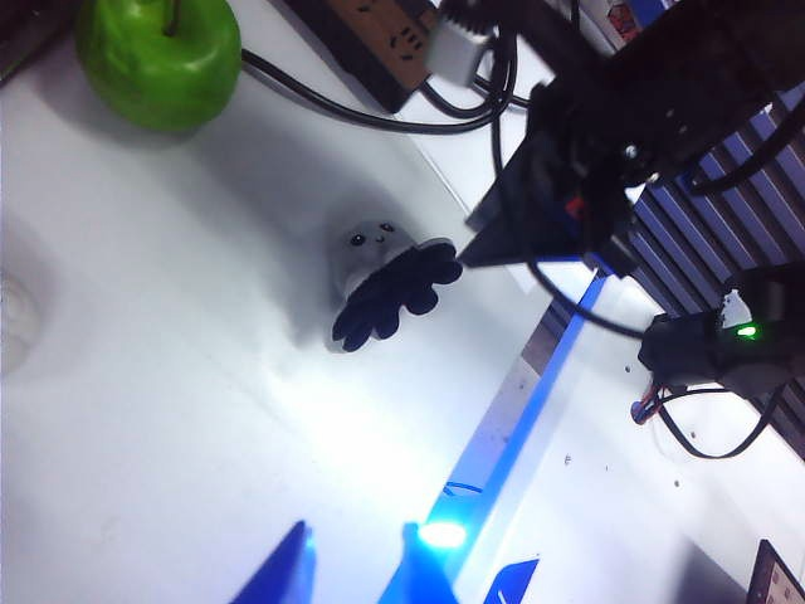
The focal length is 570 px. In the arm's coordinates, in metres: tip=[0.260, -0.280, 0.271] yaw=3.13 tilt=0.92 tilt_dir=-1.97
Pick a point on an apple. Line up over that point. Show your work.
Apple: at (160, 59)
Going straight down, the gripper lands at: (183, 502)
Error right in the picture ≈ -0.049 m
Error up in the picture ≈ 0.203 m
Picture right, in the arm's axes = (cos(yaw), sin(yaw)) = (cos(3.13), sin(3.13)) = (-1.000, 0.012)
Picture up, in the arm's axes = (-sin(yaw), cos(yaw)) = (-0.012, -1.000)
Move = error right · picture right + error up · picture up = -0.049 · (-1.000, 0.012) + 0.203 · (-0.012, -1.000) = (0.047, -0.204) m
Target = tip + move = (0.260, -0.280) + (0.047, -0.204) = (0.307, -0.484) m
Distance to move = √(0.047² + (-0.204)²) = 0.209 m
Lined up to begin with (within 0.02 m)? 0.209 ≥ 0.02, so no
